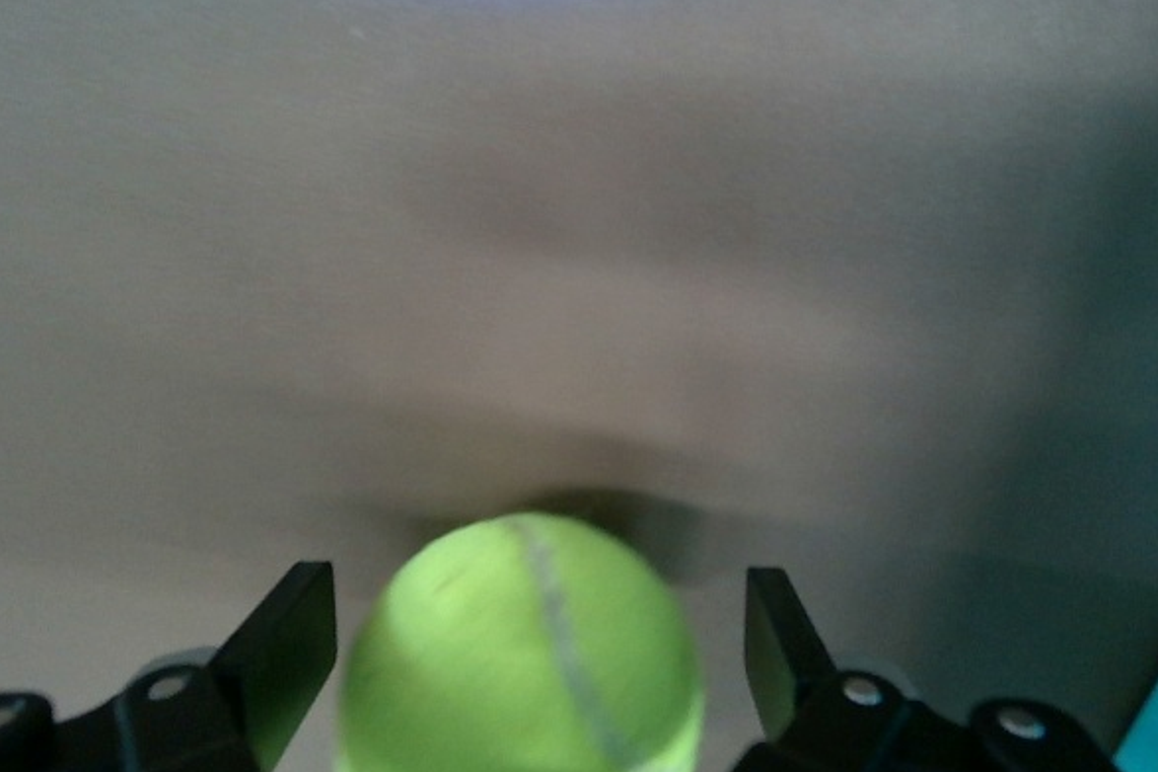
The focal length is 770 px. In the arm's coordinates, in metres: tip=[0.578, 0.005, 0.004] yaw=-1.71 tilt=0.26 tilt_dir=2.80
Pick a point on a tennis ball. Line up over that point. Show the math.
Tennis ball: at (523, 654)
Where the gripper would land: (549, 569)
Offset right in the picture ≈ 0.001 m
Offset up in the picture ≈ 0.020 m (as if seen from straight overhead; perspective puts the point's pixel below the landing spot)
Picture right, in the arm's axes = (cos(yaw), sin(yaw)) = (cos(-1.71), sin(-1.71)) = (-0.139, -0.990)
Picture up, in the arm's axes = (-sin(yaw), cos(yaw)) = (0.990, -0.139)
Move = offset right × picture right + offset up × picture up = 0.001 × (-0.139, -0.990) + 0.020 × (0.990, -0.139) = (0.020, -0.004) m
New position = tip + move = (0.578, 0.005) + (0.020, -0.004) = (0.598, 0.001) m
Distance to move = √(0.020² + (-0.004)²) = 0.02040 m
Lined up already (within 0.02 m)? 0.02040 ≥ 0.02, so no
